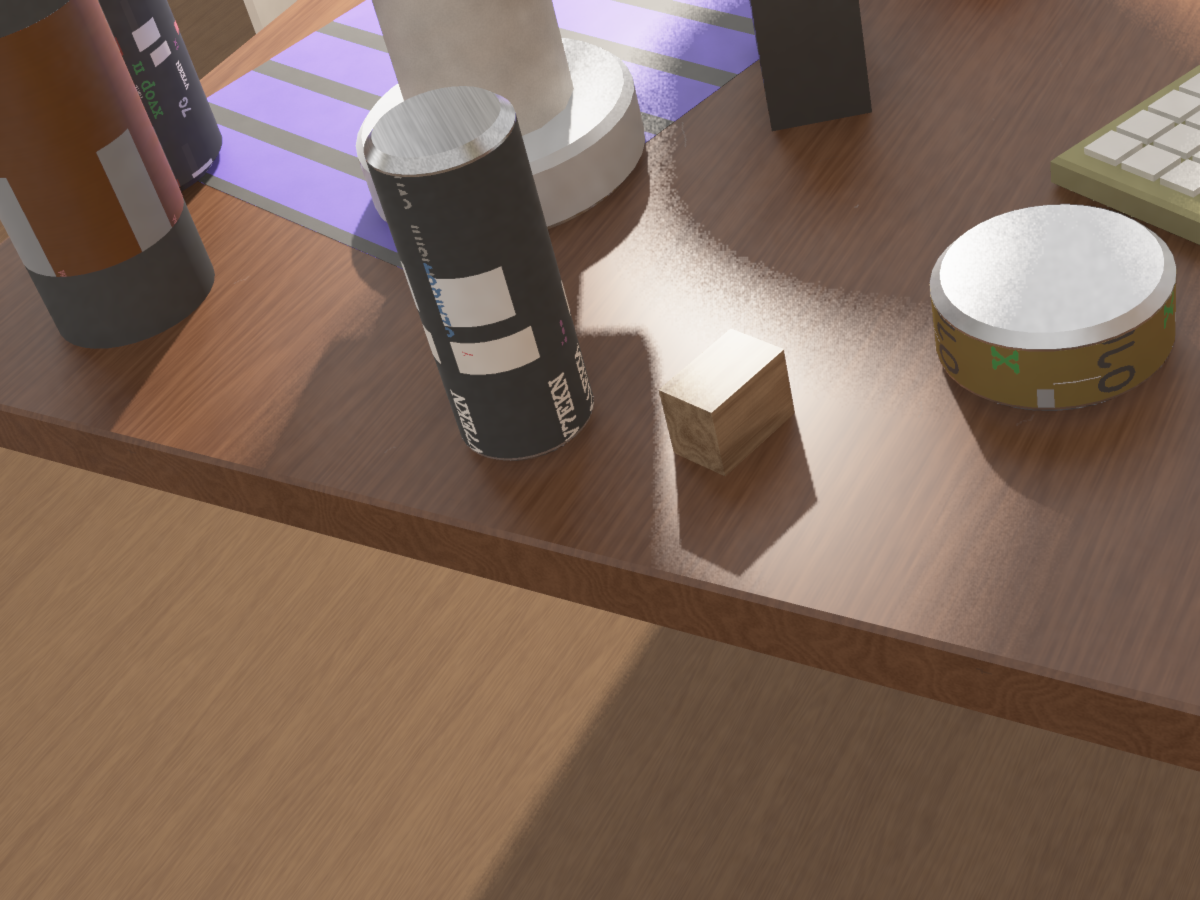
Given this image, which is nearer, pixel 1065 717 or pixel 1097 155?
pixel 1065 717

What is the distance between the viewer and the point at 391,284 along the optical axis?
2.440 feet

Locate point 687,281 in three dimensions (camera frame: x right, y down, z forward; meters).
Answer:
(0.036, -0.070, 0.698)

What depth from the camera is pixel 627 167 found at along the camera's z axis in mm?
761

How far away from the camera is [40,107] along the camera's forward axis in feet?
2.222

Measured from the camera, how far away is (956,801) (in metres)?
1.321

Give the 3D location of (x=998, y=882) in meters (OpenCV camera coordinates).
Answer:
(0.299, 0.324, 1.259)

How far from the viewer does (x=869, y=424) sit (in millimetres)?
607

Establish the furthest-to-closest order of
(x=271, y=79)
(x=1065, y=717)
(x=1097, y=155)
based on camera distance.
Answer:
(x=271, y=79) > (x=1097, y=155) > (x=1065, y=717)

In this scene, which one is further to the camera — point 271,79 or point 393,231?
point 271,79

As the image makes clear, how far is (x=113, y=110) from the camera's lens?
27.56 inches

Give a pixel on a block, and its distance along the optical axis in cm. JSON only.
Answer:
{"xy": [727, 401], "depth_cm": 58.7}

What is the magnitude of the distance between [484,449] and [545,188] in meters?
0.156

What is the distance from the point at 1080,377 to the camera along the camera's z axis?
1.889 ft

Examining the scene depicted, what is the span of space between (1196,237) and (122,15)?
1.606 ft

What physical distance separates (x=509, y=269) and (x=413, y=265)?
0.110ft

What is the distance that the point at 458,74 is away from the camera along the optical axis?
0.724m

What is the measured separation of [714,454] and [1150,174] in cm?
21.5
